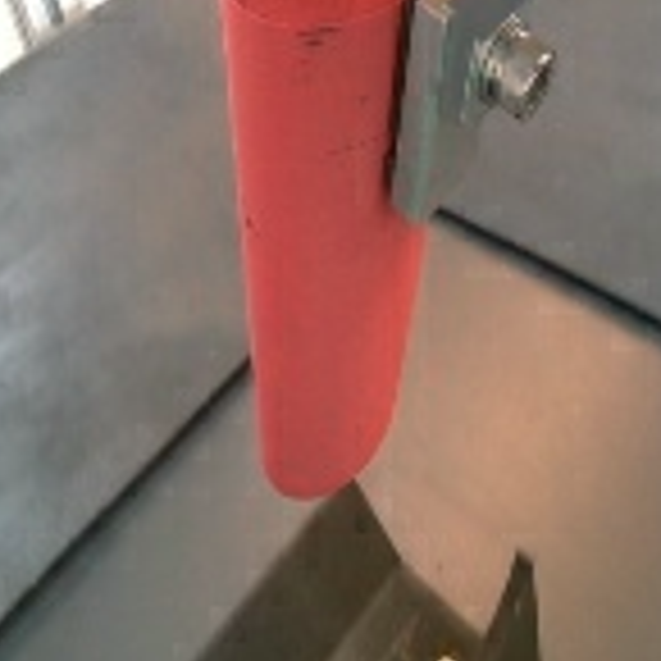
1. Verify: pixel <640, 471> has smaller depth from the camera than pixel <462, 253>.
Yes
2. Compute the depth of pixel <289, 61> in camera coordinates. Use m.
Approx. 0.122 m
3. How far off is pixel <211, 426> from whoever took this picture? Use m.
Approx. 0.436 m
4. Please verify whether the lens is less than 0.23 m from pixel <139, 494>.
No
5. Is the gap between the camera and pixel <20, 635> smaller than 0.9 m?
Yes
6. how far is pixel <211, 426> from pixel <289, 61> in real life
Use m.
Approx. 0.330 m
